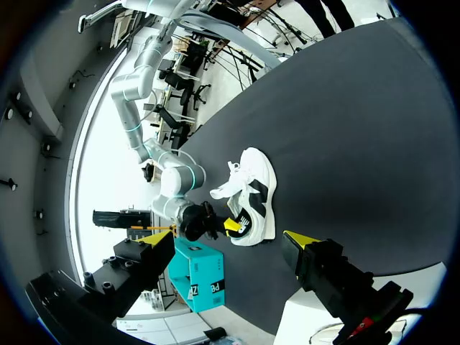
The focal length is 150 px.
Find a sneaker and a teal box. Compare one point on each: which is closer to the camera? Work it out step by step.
Sneaker: at (249, 188), depth ≈ 39.4 cm
Teal box: at (195, 269), depth ≈ 49.8 cm
Comparison: 39.4 < 49.8
Answer: sneaker
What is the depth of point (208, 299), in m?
0.489
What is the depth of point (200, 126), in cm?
281.1
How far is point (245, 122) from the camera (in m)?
0.565
